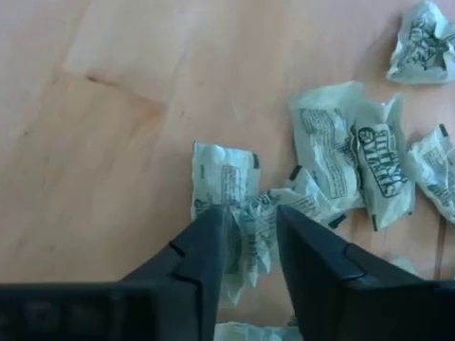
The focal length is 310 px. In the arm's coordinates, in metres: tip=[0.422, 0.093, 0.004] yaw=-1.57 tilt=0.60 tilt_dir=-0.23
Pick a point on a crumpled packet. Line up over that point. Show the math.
Crumpled packet: at (252, 232)
Spot straight below the gripper: (252, 222)
Gap right in the image ≈ 0.000 m
Gap up in the image ≈ -0.004 m
Image right, in the arm's axes = (cos(yaw), sin(yaw)) = (cos(-1.57), sin(-1.57)) = (0.001, -1.000)
Image up, in the arm's axes = (-sin(yaw), cos(yaw)) = (1.000, 0.001)
Move = gap right × image right + gap up × image up = 0.000 × (0.001, -1.000) + (-0.004) × (1.000, 0.001) = (-0.004, 0.000) m
Target = tip + move = (0.422, 0.093) + (-0.004, 0.000) = (0.418, 0.093) m
Distance to move = √((-0.004)² + 0.000²) = 0.004 m
Lined up to begin with (within 0.02 m)? 0.004 < 0.02, so yes
